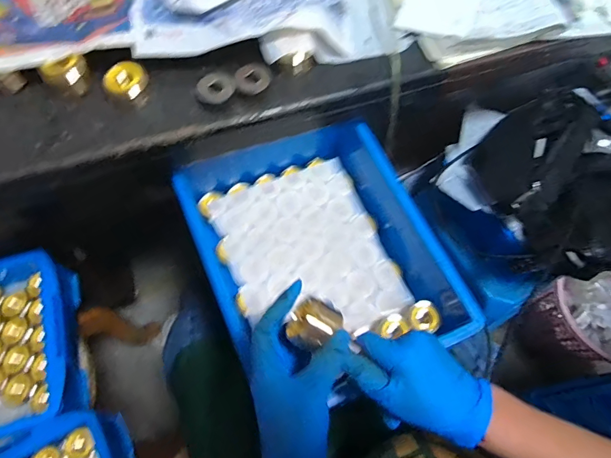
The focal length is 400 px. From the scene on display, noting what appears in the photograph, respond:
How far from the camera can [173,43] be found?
42.8cm

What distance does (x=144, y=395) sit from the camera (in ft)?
3.239

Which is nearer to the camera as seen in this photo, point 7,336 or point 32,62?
point 32,62

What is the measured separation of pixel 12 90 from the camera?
42.0 cm

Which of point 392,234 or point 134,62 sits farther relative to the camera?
point 392,234

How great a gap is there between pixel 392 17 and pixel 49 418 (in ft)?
2.204

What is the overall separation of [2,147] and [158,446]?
2.752 ft

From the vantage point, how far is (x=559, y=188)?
0.564 meters

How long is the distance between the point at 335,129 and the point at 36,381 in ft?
1.842

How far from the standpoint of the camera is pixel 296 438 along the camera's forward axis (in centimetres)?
30.2

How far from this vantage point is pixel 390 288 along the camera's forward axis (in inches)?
20.99

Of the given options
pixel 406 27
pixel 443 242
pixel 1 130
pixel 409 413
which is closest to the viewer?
pixel 409 413

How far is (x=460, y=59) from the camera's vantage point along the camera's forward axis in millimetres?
477

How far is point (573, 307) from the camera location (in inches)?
37.72

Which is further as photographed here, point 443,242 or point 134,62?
point 443,242

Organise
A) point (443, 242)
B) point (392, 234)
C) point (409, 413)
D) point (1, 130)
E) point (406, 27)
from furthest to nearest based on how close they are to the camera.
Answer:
point (443, 242) > point (392, 234) > point (406, 27) > point (1, 130) > point (409, 413)

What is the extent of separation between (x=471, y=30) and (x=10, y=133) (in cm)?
53.3

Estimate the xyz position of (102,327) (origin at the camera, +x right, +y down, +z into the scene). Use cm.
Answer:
(-39.4, 19.1, 76.7)

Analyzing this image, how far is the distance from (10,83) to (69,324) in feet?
1.129

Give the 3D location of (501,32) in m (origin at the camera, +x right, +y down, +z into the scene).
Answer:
(0.244, -0.245, 0.491)

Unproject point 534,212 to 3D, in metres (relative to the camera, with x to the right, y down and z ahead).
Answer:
(0.343, -0.025, 0.591)

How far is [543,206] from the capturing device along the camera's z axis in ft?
1.895

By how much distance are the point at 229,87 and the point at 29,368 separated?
1.593 ft
